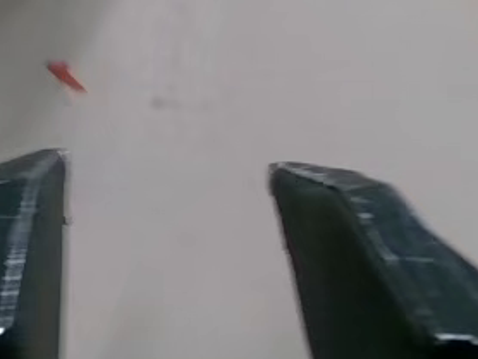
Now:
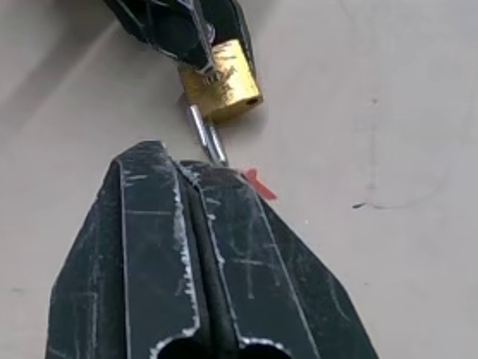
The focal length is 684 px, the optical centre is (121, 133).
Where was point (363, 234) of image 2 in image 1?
[158, 128]
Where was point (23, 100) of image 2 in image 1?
out of view
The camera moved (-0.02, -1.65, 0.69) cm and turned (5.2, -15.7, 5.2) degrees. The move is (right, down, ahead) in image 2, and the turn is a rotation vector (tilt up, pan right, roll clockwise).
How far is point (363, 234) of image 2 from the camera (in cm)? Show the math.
In image 1: (158, 128)
Lens distortion: small
With the camera's turn undone = (158, 128) rotated by (-5.2, 15.7, -5.2) degrees = (356, 180)
Disparity in y = 180 - 234 = -54 px
Pixels from centre = 180 - 133 = 47 px
Depth = (focal length * move down - pixels from centre * move ahead) / disparity = (684 * (-1.65) - 47 * 0.69) / (-54) = (-1128.6 - 32.43) / (-54) = -1161.03 / (-54) = 21.5 cm
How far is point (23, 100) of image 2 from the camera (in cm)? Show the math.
In image 1: out of view, so can't triangulate
Depth by eye ≈ 25.9 cm
